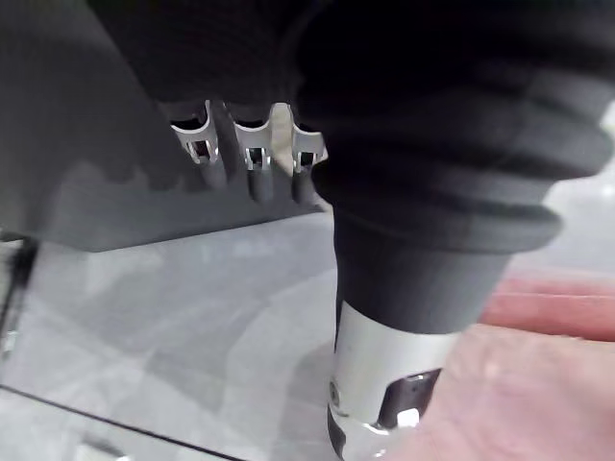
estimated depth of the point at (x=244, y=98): 7.8 cm
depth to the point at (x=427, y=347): 7.5 cm
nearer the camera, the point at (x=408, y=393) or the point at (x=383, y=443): the point at (x=408, y=393)
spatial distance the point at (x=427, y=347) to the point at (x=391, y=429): 5.2 cm
